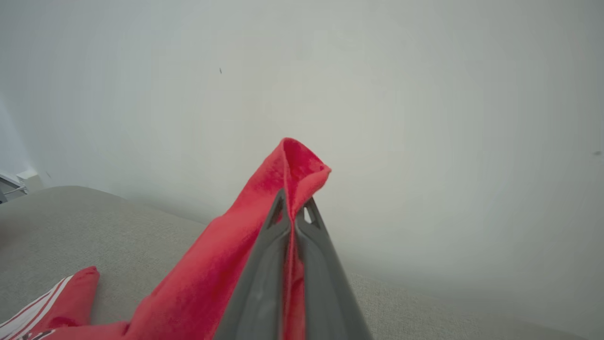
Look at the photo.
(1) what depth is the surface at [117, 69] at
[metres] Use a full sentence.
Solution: The distance between the lens and the surface at [117, 69] is 0.512 metres.
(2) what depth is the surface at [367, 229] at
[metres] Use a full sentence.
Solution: The distance between the lens and the surface at [367, 229] is 0.438 metres.
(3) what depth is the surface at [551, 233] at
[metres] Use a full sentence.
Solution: The distance between the lens and the surface at [551, 233] is 0.330 metres.
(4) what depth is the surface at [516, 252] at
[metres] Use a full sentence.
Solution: The distance between the lens and the surface at [516, 252] is 0.357 metres.
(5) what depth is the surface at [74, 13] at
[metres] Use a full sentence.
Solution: The distance between the lens and the surface at [74, 13] is 0.494 metres.
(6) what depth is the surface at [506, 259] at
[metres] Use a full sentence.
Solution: The distance between the lens and the surface at [506, 259] is 0.367 metres.
